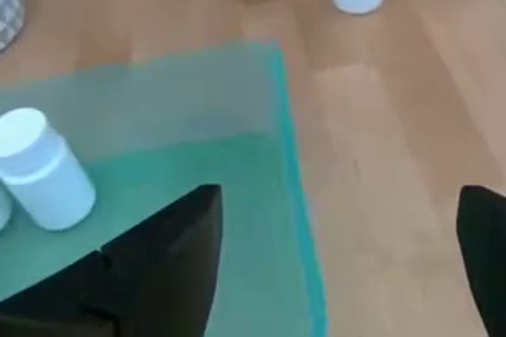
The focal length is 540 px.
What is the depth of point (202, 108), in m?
0.34
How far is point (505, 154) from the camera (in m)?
0.33
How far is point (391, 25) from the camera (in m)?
0.42
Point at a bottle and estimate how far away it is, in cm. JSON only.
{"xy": [27, 151], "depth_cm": 28.0}
